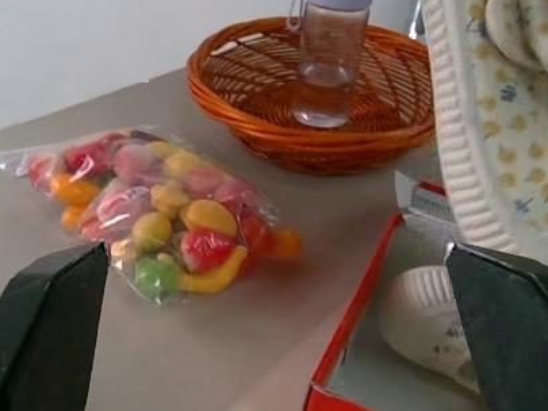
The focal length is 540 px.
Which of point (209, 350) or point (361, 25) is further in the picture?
point (361, 25)

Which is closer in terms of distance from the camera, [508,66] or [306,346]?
[508,66]

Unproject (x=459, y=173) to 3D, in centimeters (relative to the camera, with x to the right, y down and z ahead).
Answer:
(6.9, -1.2, 20.7)

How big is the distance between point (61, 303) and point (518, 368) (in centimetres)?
6.8

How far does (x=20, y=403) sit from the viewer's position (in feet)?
0.20

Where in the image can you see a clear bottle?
(329, 26)

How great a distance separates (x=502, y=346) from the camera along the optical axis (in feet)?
0.28

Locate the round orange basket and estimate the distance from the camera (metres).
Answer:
(322, 150), 0.419 metres

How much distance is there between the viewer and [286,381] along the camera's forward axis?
298 millimetres

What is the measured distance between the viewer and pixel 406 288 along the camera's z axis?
286mm

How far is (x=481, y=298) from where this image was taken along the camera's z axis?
0.09 m

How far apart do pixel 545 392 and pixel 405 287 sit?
8.52 inches

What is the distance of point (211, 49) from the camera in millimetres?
521

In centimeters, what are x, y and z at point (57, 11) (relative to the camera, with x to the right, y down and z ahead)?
(-22.4, -20.2, 54.8)

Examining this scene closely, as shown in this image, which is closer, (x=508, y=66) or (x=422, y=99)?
(x=508, y=66)

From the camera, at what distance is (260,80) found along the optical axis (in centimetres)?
56.1

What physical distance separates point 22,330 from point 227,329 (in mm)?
262

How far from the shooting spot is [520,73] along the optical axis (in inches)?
7.78

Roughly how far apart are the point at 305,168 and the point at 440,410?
0.24 meters
